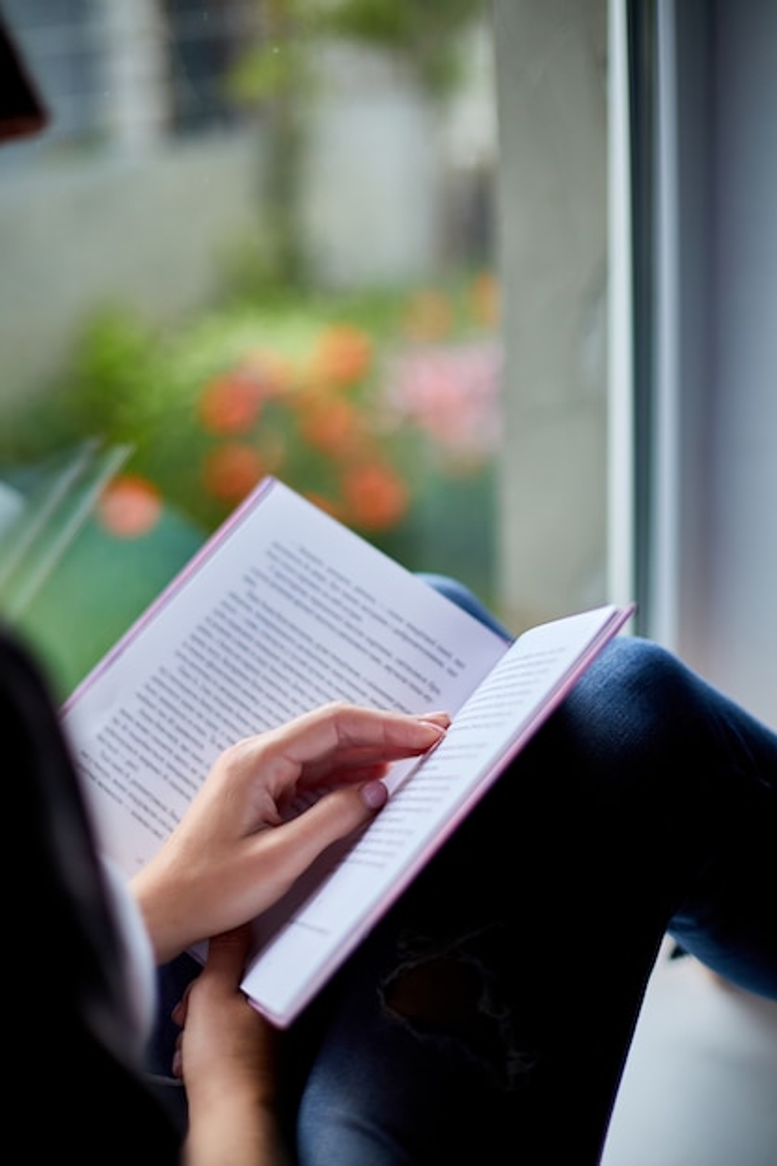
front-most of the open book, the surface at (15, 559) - The open book.
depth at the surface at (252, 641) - 87.9 cm.
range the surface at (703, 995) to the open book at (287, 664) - 34.2 cm.
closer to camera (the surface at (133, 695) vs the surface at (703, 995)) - The surface at (133, 695).
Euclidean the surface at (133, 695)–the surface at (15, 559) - 22.1 cm.
